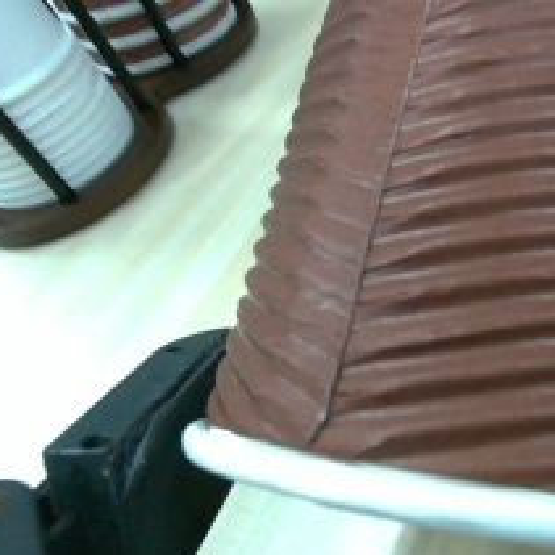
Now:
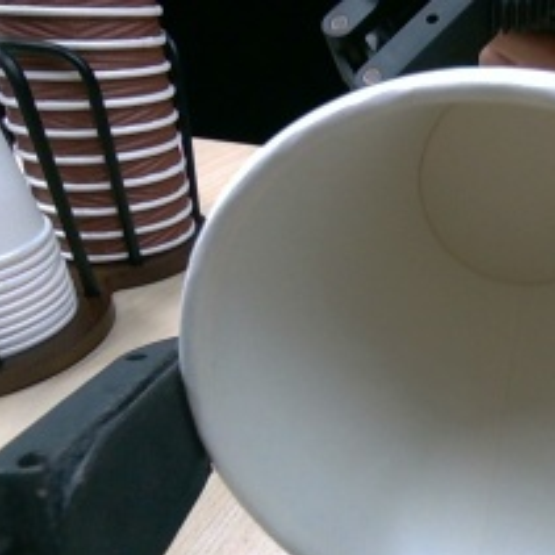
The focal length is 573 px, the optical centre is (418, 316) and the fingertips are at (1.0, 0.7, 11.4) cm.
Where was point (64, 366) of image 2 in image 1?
[133, 189]
